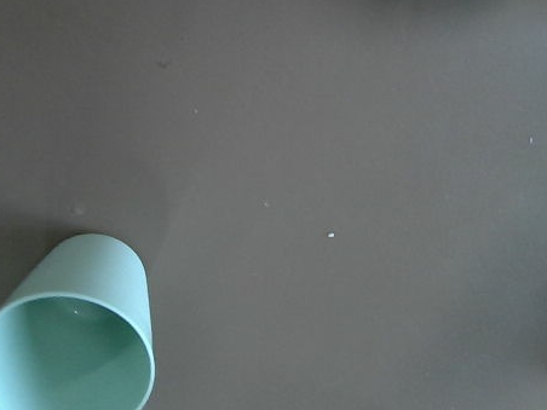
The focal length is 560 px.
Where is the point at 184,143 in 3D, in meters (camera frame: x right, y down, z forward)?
(-0.048, -0.033, 0.298)

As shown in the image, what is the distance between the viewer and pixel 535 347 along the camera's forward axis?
38.3 cm

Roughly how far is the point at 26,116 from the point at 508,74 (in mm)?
258

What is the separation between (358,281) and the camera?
0.345 m

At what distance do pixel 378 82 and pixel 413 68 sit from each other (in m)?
0.020

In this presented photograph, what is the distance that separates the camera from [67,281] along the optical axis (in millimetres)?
248

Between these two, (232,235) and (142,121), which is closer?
(142,121)

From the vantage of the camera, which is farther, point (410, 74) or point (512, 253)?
point (512, 253)

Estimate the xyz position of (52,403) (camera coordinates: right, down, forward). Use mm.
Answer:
(-107, 96, 273)

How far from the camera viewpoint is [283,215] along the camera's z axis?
1.056 feet

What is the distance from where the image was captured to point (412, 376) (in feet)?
1.243

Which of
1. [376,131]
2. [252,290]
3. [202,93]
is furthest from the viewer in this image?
[252,290]

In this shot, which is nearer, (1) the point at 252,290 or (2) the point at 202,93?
(2) the point at 202,93

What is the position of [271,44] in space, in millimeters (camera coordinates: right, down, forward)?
(-1, -83, 284)

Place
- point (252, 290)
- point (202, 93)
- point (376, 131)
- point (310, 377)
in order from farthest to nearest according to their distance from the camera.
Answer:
point (310, 377)
point (252, 290)
point (376, 131)
point (202, 93)

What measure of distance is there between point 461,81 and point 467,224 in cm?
8.7

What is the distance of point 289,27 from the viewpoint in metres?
0.282

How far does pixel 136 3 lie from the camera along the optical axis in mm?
268

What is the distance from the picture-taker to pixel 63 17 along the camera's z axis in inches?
10.47

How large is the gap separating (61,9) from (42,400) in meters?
0.190

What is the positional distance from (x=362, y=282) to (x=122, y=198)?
151mm

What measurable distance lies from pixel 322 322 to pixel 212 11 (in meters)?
0.197

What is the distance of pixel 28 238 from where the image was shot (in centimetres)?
30.7
